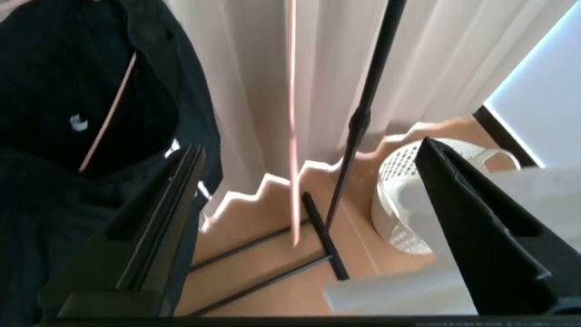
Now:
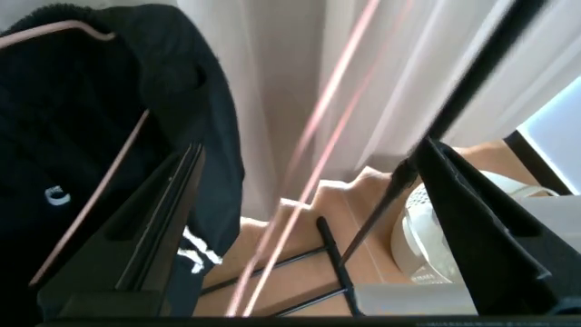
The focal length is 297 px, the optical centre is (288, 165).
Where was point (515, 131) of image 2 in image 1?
[481, 106]
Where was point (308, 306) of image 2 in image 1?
[296, 273]
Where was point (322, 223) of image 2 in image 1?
[307, 198]
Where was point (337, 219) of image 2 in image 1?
[321, 194]
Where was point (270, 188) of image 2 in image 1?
[256, 165]
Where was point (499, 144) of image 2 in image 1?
[469, 119]
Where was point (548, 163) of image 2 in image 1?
[511, 134]
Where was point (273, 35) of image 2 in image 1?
[249, 16]
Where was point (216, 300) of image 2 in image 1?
[211, 272]
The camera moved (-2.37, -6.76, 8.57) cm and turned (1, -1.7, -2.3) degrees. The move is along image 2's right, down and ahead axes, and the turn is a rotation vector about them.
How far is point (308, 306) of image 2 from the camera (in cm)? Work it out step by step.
Same point in image 1: (296, 273)
Lens distortion: small
Corrected for the turn = (296, 273) rotated by (-1, 1.7, 2.3) degrees = (300, 279)
Shift in y = 279 - 306 = -27 px
Pixels from centre = 279 - 165 = 114 px
Depth = (focal length × move down - pixels from centre × move ahead) / shift = (297 × (-6.76) - 114 × 8.57) / (-27) = (-2007.72 - 976.98) / (-27) = -2984.7 / (-27) = 110.5 cm
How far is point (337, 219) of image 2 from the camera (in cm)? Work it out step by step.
Same point in image 1: (321, 194)
Lens distortion: small
Corrected for the turn = (321, 194) rotated by (-1, 1.7, 2.3) degrees = (329, 201)
Shift in y = 201 - 219 = -18 px
Pixels from centre = 201 - 165 = 36 px
Depth = (focal length × move down - pixels from centre × move ahead) / shift = (297 × (-6.76) - 36 × 8.57) / (-18) = (-2007.72 - 308.52) / (-18) = -2316.24 / (-18) = 128.7 cm
